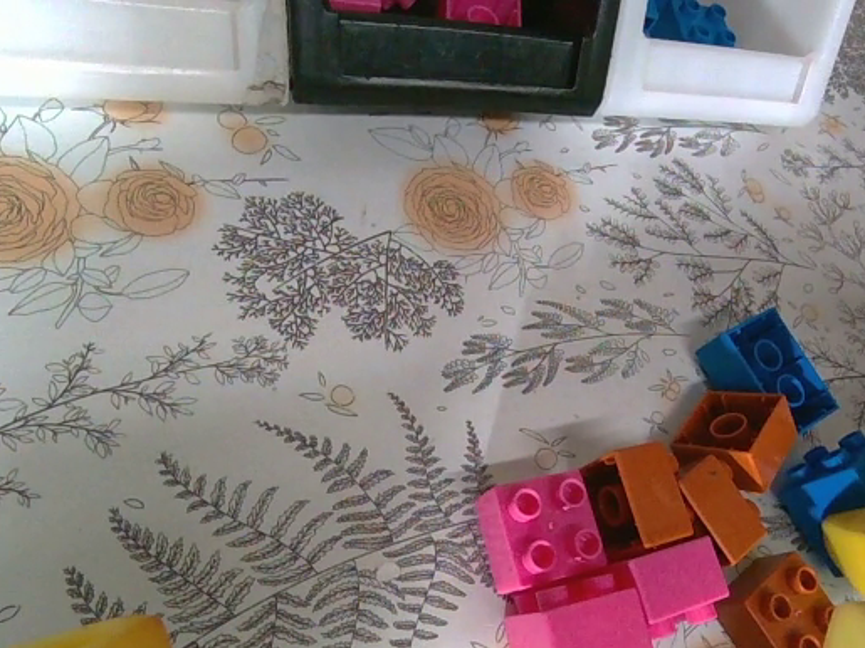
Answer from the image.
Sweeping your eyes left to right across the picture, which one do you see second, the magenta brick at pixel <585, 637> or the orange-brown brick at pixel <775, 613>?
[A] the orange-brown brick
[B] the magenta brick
[A] the orange-brown brick

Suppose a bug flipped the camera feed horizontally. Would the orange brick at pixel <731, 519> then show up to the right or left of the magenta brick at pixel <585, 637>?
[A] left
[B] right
[A] left

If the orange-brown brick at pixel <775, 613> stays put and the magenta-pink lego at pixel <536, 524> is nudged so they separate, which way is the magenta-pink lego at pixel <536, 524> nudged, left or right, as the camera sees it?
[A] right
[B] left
[B] left

